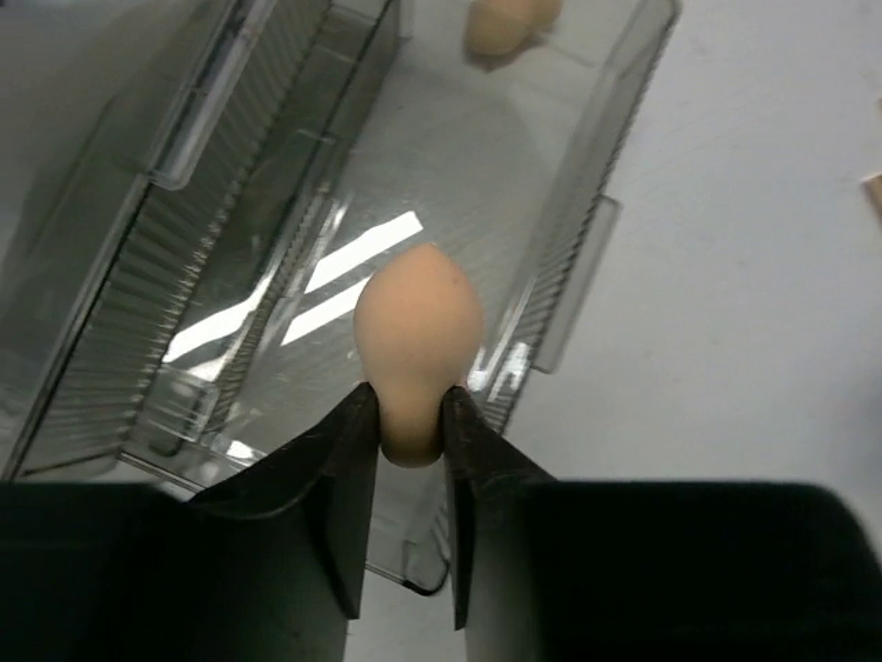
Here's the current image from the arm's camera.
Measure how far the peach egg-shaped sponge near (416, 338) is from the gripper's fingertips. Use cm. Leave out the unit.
2.9
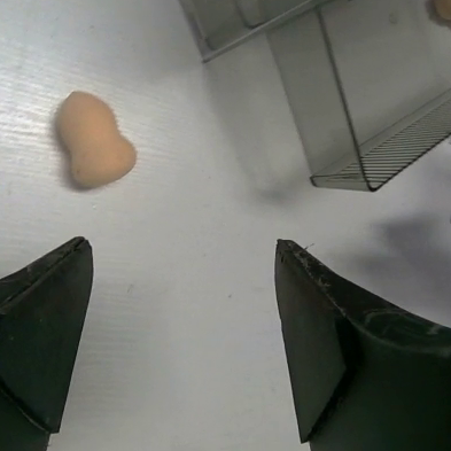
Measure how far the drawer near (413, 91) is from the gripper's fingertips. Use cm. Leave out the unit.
35.8
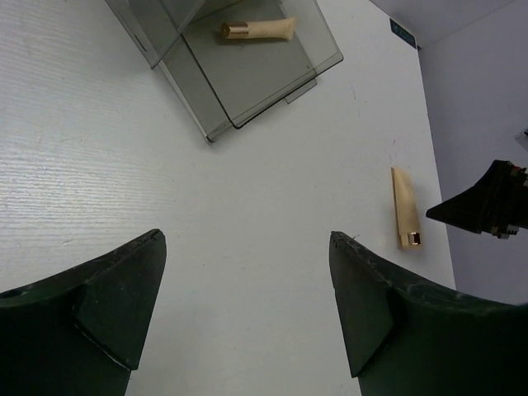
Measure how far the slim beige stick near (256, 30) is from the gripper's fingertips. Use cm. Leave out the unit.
32.9
